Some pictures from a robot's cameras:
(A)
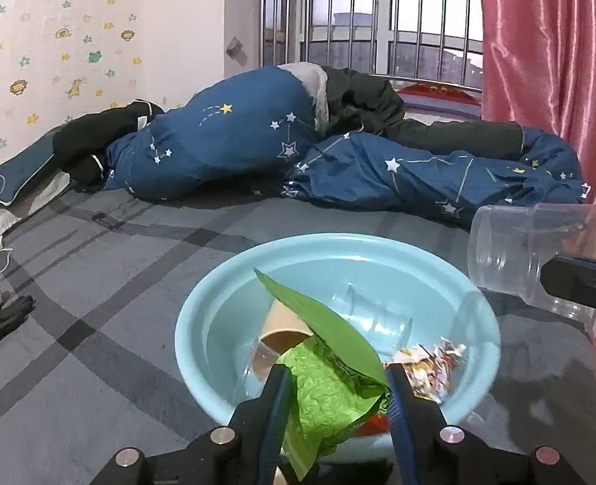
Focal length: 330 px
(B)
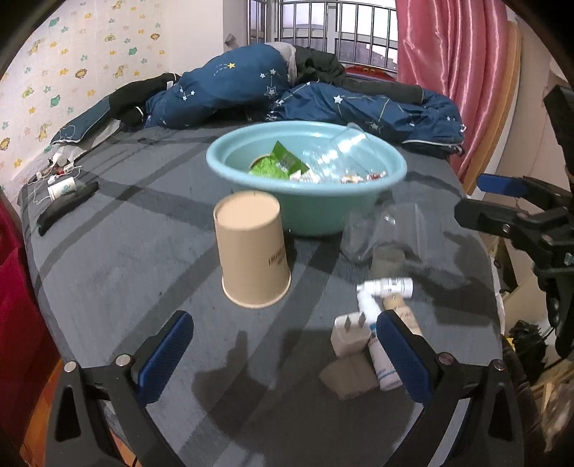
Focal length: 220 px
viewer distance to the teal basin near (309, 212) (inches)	8.8
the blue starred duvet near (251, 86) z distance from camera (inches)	21.6
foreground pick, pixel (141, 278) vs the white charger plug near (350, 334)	white charger plug near (350, 334)
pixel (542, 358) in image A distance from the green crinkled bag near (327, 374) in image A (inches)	12.4
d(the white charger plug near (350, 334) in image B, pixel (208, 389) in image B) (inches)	4.9
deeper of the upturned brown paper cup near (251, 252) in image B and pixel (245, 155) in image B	pixel (245, 155) in image B
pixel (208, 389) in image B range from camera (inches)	5.7
